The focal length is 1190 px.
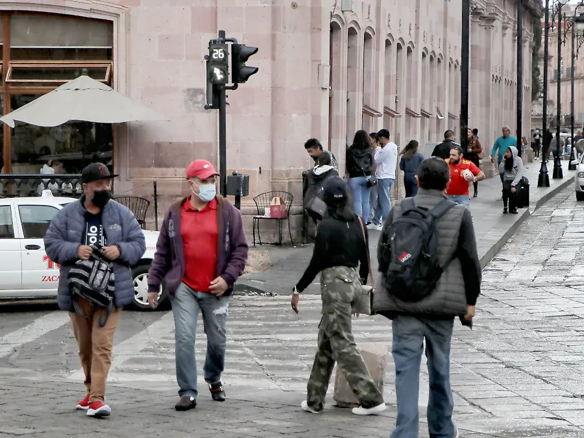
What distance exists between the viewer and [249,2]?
66.6ft

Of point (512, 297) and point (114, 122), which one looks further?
point (114, 122)

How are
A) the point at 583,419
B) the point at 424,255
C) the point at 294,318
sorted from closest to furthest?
the point at 424,255, the point at 583,419, the point at 294,318

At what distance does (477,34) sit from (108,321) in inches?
1532

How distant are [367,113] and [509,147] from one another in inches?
131

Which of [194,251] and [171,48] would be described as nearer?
[194,251]

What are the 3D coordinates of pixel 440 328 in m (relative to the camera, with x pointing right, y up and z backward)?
(0.83, -0.61, -6.67)

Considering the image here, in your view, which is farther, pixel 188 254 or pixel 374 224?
pixel 374 224

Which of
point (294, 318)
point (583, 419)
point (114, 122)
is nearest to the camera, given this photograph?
point (583, 419)

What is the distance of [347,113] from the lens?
25.0 m

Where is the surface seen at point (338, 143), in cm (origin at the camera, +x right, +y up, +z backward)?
(90, 147, -2308)

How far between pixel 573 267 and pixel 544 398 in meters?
9.16

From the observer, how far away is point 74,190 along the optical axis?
19.0 meters

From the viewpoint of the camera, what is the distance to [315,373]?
7919 mm

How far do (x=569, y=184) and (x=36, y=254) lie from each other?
30.3m

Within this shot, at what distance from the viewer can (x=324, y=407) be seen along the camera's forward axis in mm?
8142

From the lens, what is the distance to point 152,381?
9433 mm

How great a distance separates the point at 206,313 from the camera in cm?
830

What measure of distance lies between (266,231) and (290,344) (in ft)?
30.8

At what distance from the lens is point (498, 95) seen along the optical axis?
51065 millimetres

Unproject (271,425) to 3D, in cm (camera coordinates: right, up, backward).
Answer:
(-13, -130, -750)

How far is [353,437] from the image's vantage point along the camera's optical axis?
7.19 metres

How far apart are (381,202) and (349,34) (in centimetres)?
483
